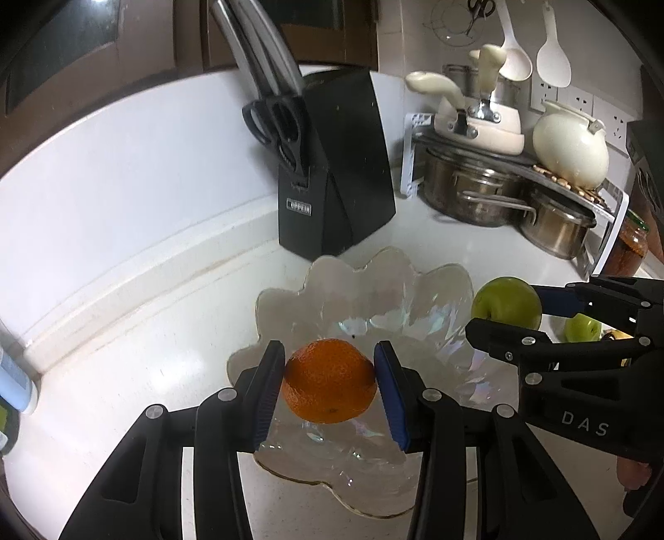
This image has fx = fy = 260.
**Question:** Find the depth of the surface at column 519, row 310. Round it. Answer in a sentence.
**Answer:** It's 11 cm away.

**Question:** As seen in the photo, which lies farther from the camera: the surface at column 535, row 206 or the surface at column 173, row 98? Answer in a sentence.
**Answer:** The farther one is the surface at column 535, row 206.

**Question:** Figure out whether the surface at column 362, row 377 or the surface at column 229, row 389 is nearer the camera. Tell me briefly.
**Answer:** The surface at column 229, row 389, I think.

